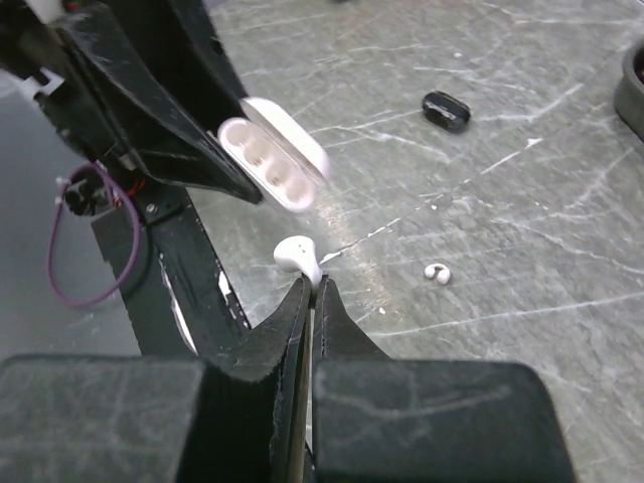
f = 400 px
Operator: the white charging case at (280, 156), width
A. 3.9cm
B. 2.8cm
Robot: A. 3.9cm
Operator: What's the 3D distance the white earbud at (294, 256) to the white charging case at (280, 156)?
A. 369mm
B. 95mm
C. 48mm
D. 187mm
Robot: B. 95mm
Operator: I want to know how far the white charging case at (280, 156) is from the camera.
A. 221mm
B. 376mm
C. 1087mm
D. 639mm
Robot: A. 221mm
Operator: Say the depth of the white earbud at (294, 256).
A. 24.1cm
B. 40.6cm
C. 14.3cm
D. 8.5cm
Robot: C. 14.3cm
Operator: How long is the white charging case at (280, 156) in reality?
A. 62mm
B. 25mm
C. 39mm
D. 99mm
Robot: A. 62mm
